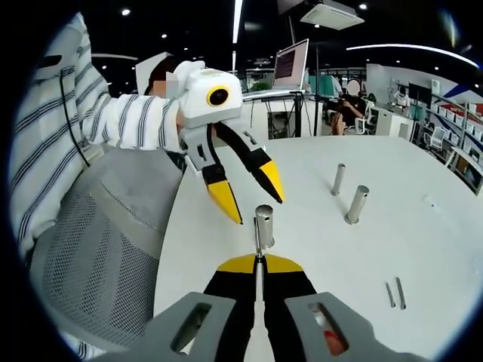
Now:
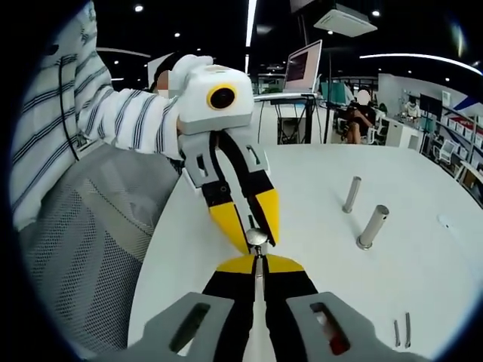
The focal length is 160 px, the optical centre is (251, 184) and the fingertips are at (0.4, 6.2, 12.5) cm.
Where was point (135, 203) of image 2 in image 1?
[146, 204]
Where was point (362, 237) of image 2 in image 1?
[349, 214]
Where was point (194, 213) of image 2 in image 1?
[200, 208]
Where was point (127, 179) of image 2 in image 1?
[137, 182]
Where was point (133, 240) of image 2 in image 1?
[148, 240]
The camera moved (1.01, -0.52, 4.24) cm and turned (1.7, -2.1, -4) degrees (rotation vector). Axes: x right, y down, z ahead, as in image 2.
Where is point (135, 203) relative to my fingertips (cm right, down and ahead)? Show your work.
Same point in image 1: (146, 204)
Lens distortion: too large to triangulate
Depth ≈ 23.2 cm
Right of the camera ≈ -21.0 cm
Down from the camera ≈ 3.4 cm
From the fingertips = (right, down, depth) - fingertips = (-21.0, 3.4, 23.2) - (0.4, 6.2, 12.5) = (-21.4, -2.8, 10.7) cm
If I closed now, would that point be between the fingertips? no
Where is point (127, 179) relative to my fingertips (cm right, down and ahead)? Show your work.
Same point in image 1: (137, 182)
Lens distortion: too large to triangulate
Depth ≈ 23.0 cm
Right of the camera ≈ -23.1 cm
Down from the camera ≈ -0.9 cm
From the fingertips = (right, down, depth) - fingertips = (-23.1, -0.9, 23.0) - (0.4, 6.2, 12.5) = (-23.5, -7.1, 10.5) cm
If I closed now, would that point be between the fingertips? no
